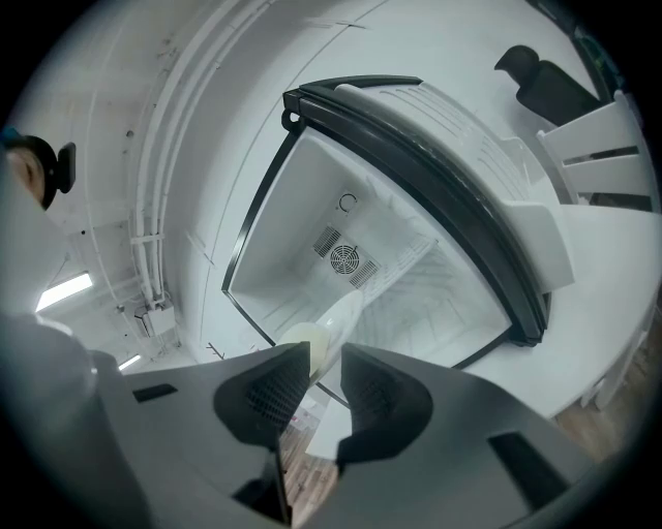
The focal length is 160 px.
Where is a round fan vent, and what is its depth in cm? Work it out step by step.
Pixel: (343, 257)
Edge pixels: (330, 259), (358, 259)
Span in pixels = 358 - 330 = 28 px
Physical span ~ 7.7 cm
Depth = focal length * physical span / span in pixels = 160 * 7.7 / 28 = 44.0 cm
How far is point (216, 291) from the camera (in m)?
1.551
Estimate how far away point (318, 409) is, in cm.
106.5
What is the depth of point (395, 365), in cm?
6.8
